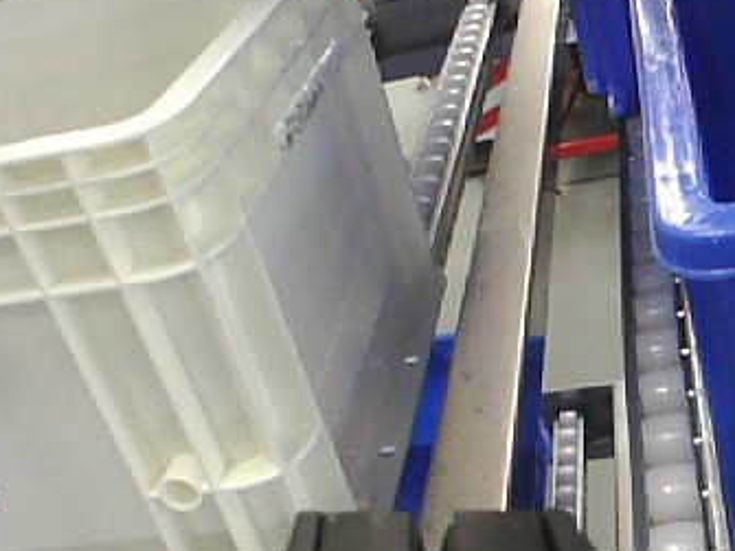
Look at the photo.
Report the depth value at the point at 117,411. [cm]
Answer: I'd say 38.1 centimeters.
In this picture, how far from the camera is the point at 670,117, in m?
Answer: 0.359 meters from the camera.
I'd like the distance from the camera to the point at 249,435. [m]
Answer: About 0.391 meters from the camera.
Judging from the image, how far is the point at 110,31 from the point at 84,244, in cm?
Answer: Around 29.2 centimeters.
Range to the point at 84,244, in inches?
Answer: It's about 13.9 inches away.
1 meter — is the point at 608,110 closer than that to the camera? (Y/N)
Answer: Y
